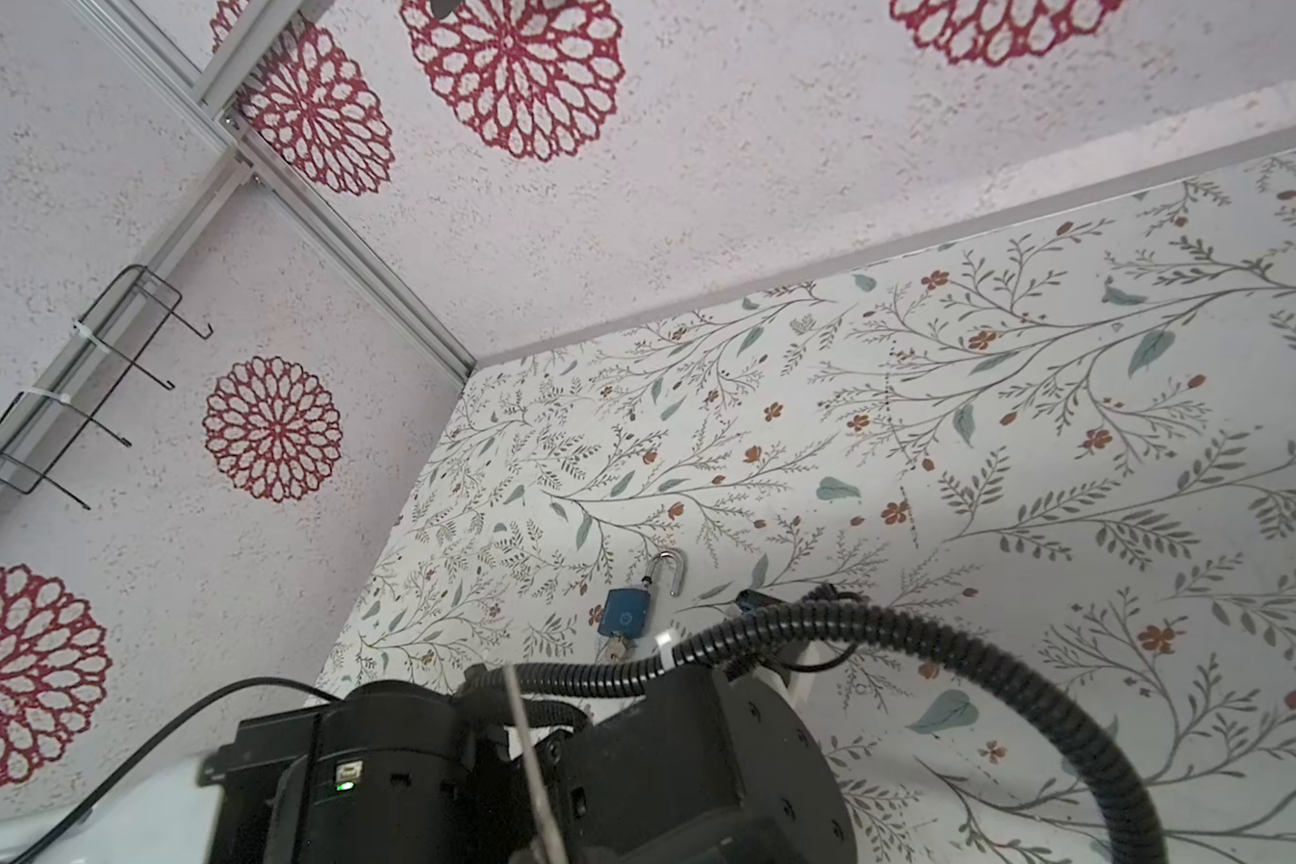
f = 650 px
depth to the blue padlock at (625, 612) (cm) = 49.9
